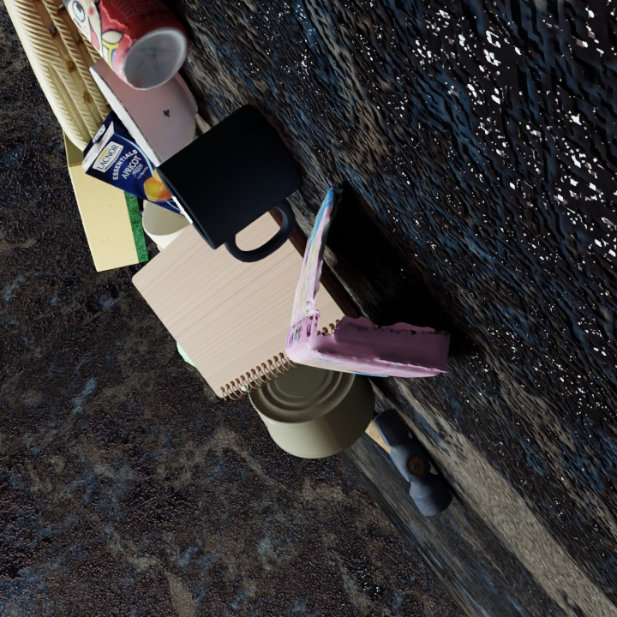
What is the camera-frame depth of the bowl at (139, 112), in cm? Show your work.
Edges: (100, 60), (170, 158)
Actual span across the line of sight ~ 11.1 cm
Apparent span = sqrt((170 - 100)**2 + (158 - 60)**2) = 120 px
Focal length ~ 790 px
Distance from the camera = focal length * actual span / apparent span = 790 * 11.1 / 120 = 73.1 cm
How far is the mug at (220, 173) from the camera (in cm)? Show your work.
Edges: (201, 134), (280, 246)
Actual span across the line of sight ~ 9.9 cm
Apparent span = sqrt((280 - 201)**2 + (246 - 134)**2) = 137 px
Distance from the camera = focal length * actual span / apparent span = 790 * 9.9 / 137 = 57.1 cm
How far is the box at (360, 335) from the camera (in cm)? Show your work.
Edges: (335, 188), (336, 371)
Actual span across the line of sight ~ 13.1 cm
Apparent span = sqrt((336 - 335)**2 + (371 - 188)**2) = 183 px
Distance from the camera = focal length * actual span / apparent span = 790 * 13.1 / 183 = 56.6 cm
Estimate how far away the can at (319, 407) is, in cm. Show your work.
Edges: (249, 399), (375, 400)
Actual span across the line of sight ~ 13.8 cm
Apparent span = sqrt((375 - 249)**2 + (400 - 399)**2) = 126 px
Distance from the camera = focal length * actual span / apparent span = 790 * 13.8 / 126 = 86.5 cm
